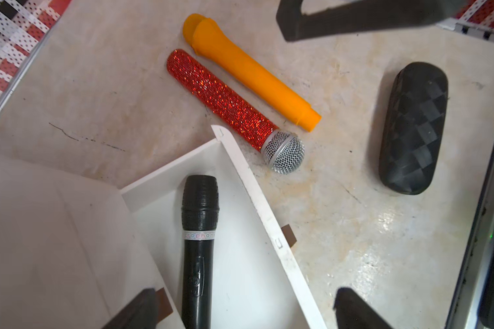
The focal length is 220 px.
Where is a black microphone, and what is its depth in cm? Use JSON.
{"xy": [199, 253], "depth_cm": 24.3}
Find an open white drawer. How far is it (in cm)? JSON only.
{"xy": [267, 219], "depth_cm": 21.3}
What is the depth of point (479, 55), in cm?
30.0
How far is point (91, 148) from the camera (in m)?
0.336
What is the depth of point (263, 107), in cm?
31.8
